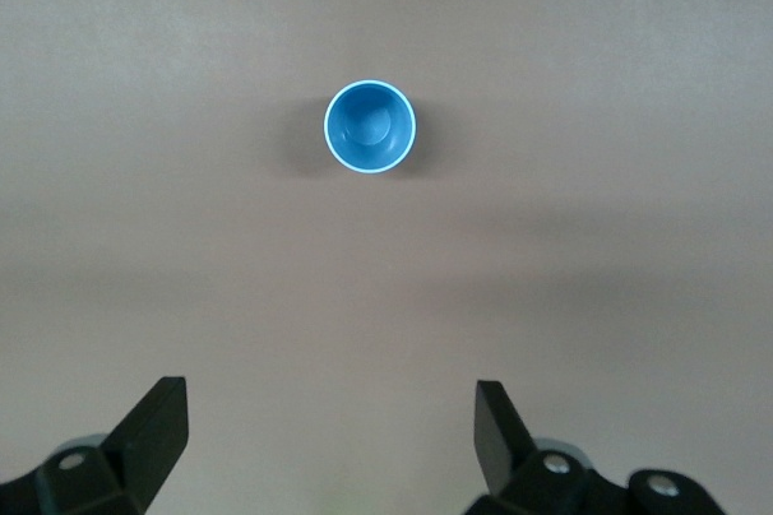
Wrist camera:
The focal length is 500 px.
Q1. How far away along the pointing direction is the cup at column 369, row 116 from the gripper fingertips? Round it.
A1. The forward offset of the cup at column 369, row 116 from the gripper's fingertips along the approach axis is 37 centimeters.

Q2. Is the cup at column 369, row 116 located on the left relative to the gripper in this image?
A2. No.

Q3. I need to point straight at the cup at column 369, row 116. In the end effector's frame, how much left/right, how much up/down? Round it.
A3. To center the cup at column 369, row 116 on the tool axis, the gripper moves 2 centimeters right and 12 centimeters up.

